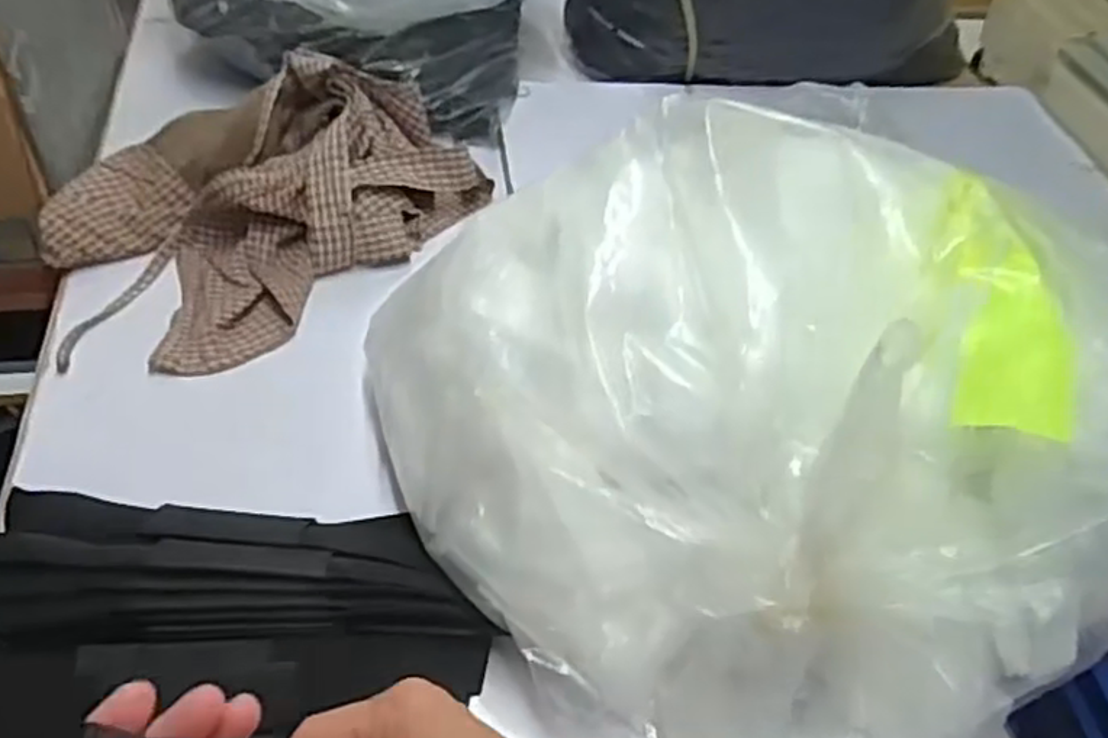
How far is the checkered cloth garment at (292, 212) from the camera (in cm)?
79.5
